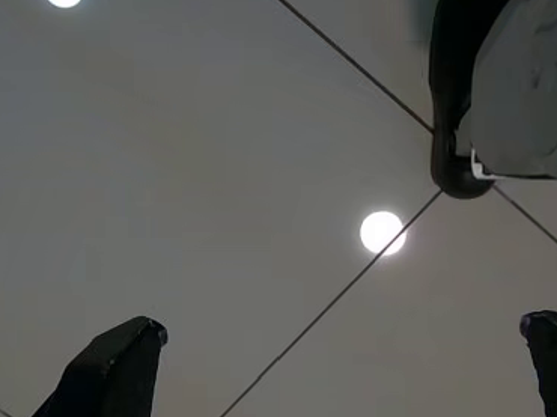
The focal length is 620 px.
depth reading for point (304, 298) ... 64.5 cm
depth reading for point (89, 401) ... 7.8 cm
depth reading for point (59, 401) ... 7.8 cm
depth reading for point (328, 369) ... 66.5 cm
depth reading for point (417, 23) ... 55.3 cm
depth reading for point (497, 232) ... 60.0 cm
